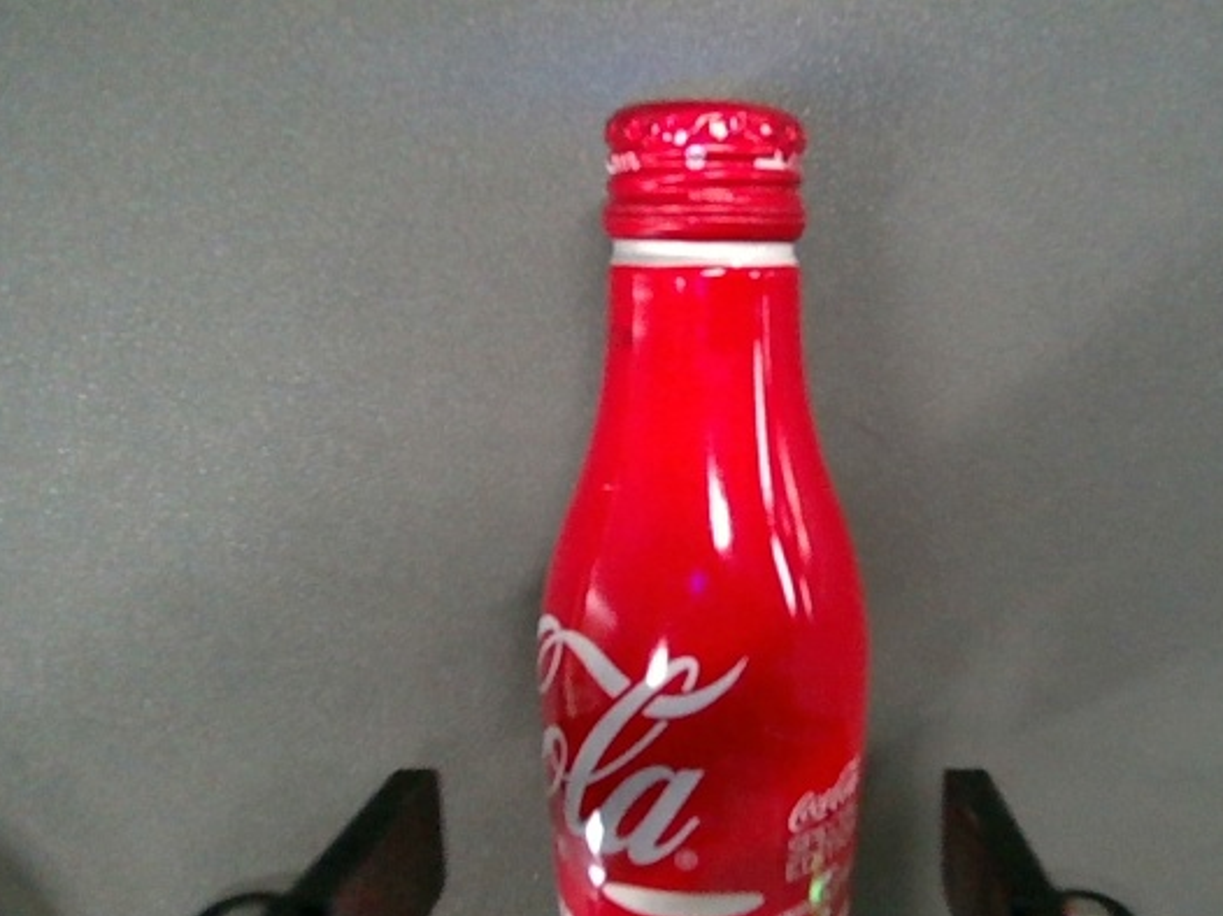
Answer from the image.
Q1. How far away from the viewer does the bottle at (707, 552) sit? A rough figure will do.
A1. 11 cm from the camera.

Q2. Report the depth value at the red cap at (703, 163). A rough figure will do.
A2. Looks like 12 cm.

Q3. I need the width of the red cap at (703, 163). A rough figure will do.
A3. roughly 2 cm

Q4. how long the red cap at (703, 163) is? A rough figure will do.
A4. Probably 3 cm.

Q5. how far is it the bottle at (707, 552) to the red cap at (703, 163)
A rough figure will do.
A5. The distance is about 5 cm.

